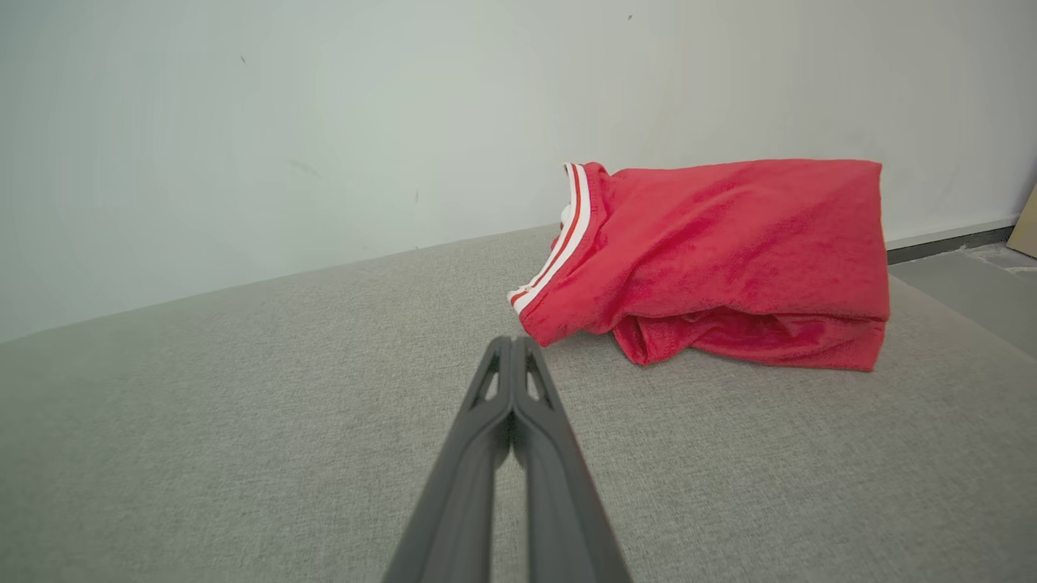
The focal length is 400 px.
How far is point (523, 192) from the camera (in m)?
0.72
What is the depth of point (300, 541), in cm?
18.2
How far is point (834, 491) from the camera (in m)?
0.17
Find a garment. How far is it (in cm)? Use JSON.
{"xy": [718, 257], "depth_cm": 21.7}
